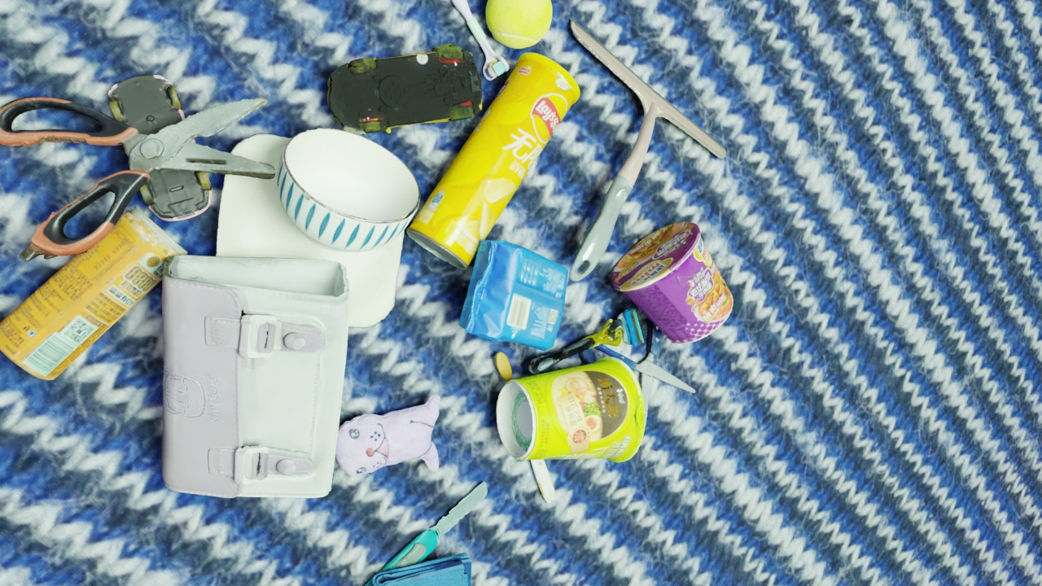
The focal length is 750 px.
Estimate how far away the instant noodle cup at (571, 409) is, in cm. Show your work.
Opposite edges: (496, 411), (645, 411)
Physical span parallel to the image plane ≈ 15.2 cm
Span in pixels = 645 - 496 = 149 px
Depth = focal length × physical span / span in pixels = 750 × 15.2 / 149 = 76.5 cm
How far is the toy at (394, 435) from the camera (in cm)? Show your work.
Opposite edges: (335, 455), (438, 455)
Physical span parallel to the image plane ≈ 10.1 cm
Span in pixels = 438 - 335 = 103 px
Depth = focal length × physical span / span in pixels = 750 × 10.1 / 103 = 73.5 cm
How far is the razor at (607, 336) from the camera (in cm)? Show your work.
Opposite edges: (528, 363), (643, 331)
Physical span parallel to the image plane ≈ 13.0 cm
Span in pixels = √((643 - 528)² + (363 - 331)²) = 119 px
Depth = focal length × physical span / span in pixels = 750 × 13.0 / 119 = 81.9 cm
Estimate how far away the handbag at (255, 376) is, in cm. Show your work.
Opposite edges: (255, 257), (255, 496)
Physical span parallel to the image plane ≈ 20.0 cm
Span in pixels = 496 - 257 = 239 px
Depth = focal length × physical span / span in pixels = 750 × 20.0 / 239 = 62.8 cm
